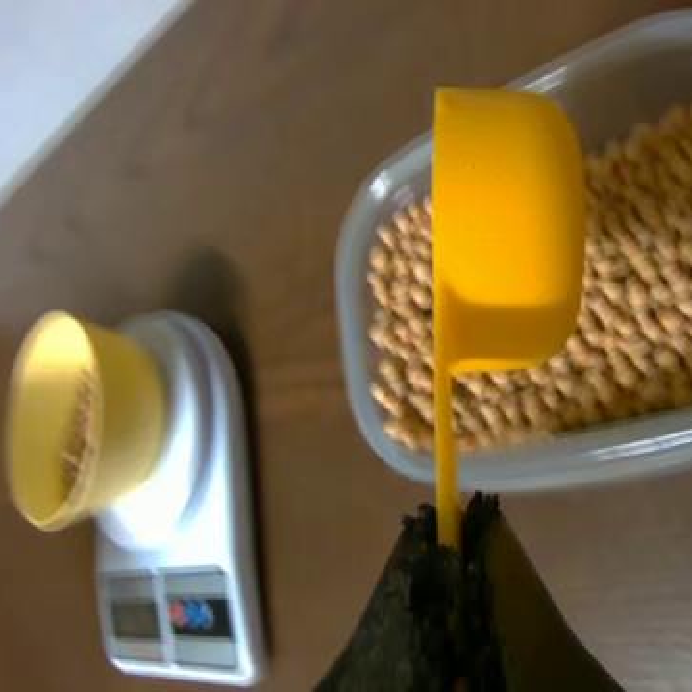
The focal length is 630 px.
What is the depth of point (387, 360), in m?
0.224
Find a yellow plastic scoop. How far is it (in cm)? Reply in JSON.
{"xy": [506, 170], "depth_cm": 12.0}
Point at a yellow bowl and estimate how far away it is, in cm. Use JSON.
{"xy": [108, 410], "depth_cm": 32.3}
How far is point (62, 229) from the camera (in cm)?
57.9
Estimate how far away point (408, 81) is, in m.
0.326
